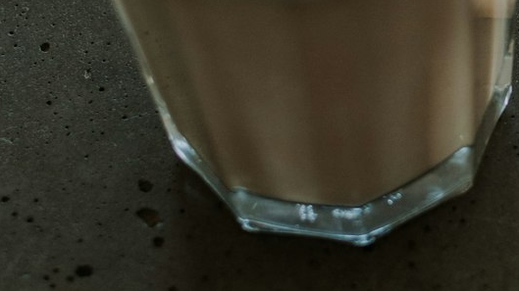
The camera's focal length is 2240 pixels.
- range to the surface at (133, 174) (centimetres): 42.4
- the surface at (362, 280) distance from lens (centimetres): 41.2
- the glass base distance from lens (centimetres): 41.5
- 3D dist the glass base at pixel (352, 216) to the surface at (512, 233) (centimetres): 3.0
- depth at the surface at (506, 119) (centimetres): 43.2
